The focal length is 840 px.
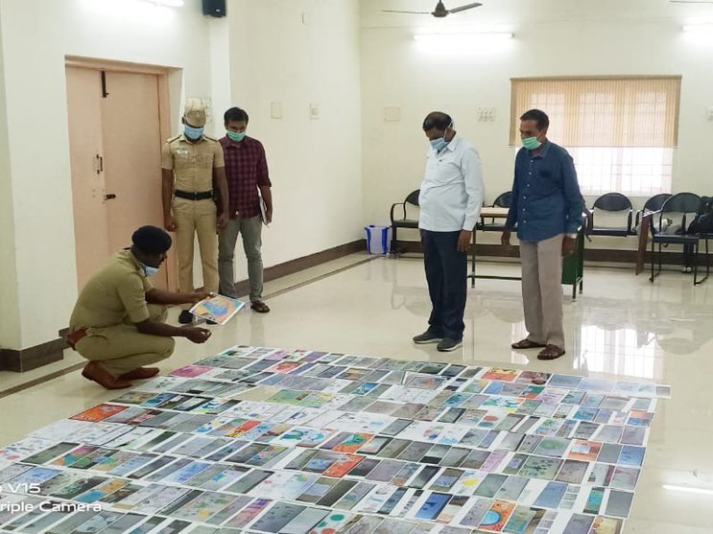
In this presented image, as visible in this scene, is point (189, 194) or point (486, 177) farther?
point (486, 177)

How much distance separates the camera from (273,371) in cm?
541

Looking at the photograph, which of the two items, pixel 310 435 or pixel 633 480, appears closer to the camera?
pixel 633 480

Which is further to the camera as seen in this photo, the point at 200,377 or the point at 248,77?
the point at 248,77

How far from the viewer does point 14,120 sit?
5.37 m

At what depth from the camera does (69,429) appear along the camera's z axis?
172 inches

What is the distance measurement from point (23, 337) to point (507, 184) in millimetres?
6394

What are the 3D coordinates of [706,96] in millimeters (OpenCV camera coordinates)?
(3965, -1937, 9281)

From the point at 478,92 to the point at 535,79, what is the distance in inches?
28.7

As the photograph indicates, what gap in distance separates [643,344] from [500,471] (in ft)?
9.00

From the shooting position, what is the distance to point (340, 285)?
337 inches

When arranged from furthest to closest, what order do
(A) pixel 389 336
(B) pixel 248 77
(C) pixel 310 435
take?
(B) pixel 248 77 > (A) pixel 389 336 > (C) pixel 310 435

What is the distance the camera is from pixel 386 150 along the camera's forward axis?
10.9 metres

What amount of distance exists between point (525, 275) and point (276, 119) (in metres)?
3.85

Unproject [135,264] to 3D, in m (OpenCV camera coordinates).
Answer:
(-1.24, -0.02, 4.87)

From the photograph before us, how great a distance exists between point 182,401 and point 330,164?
5620mm

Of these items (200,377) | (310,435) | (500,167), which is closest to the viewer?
(310,435)

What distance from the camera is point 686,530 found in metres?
3.13

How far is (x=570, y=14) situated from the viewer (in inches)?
382

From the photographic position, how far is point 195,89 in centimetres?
757

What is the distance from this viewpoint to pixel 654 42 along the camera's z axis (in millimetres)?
9388

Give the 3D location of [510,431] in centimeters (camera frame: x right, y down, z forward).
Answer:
(78, 84, 422)

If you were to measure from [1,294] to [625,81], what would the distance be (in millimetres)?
7148
